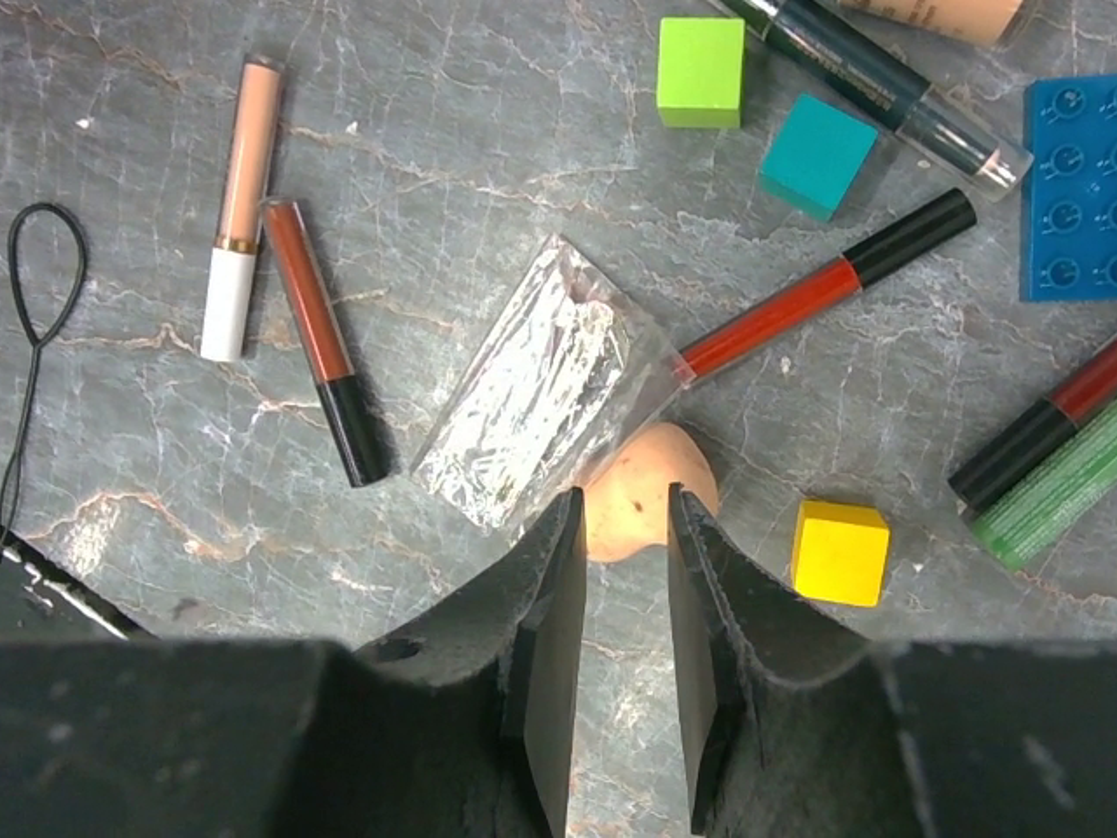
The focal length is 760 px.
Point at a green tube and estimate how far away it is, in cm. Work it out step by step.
Pixel: (1035, 514)
Edges: (1060, 449), (1101, 496)
Apparent size = sqrt((1101 - 1060)^2 + (496 - 449)^2) = 62 px
Real size: about 1.8 cm
Depth = focal length * real size / apparent size = 760 * 1.8 / 62 = 22.1 cm
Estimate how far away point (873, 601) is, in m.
0.227
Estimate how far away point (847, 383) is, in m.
0.245
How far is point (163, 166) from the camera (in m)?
0.272
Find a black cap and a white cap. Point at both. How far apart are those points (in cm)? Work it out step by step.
Black cap: at (341, 393), depth: about 26.1 cm
White cap: at (227, 295), depth: about 26.3 cm
Offset in the image plane: about 5.3 cm
Depth offset = 26.3 - 26.1 = 0.2 cm
Distance = sqrt(offset in the image plane^2 + depth offset^2) = sqrt(5.3^2 + 0.2^2) = 5.3 cm
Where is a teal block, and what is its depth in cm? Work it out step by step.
Pixel: (824, 140)
Edges: (778, 136), (854, 178)
Apparent size = sqrt((854 - 778)^2 + (178 - 136)^2) = 87 px
Real size: about 2.5 cm
Depth = focal length * real size / apparent size = 760 * 2.5 / 87 = 21.8 cm
